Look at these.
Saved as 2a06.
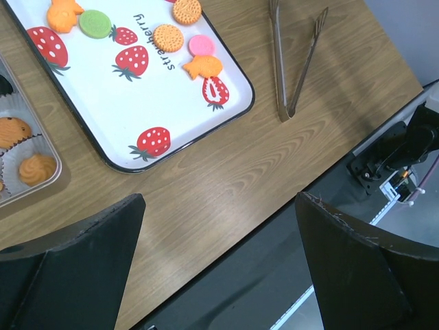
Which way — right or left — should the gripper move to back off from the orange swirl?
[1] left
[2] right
[2] right
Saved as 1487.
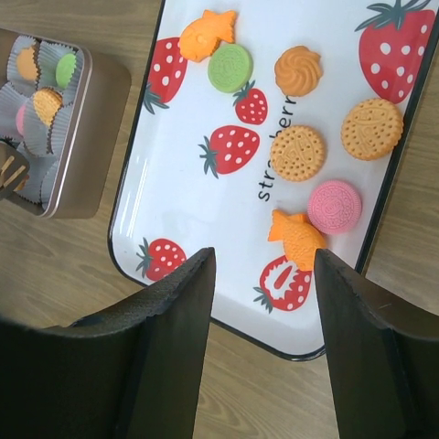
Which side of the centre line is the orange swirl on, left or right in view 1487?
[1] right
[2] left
[1] right
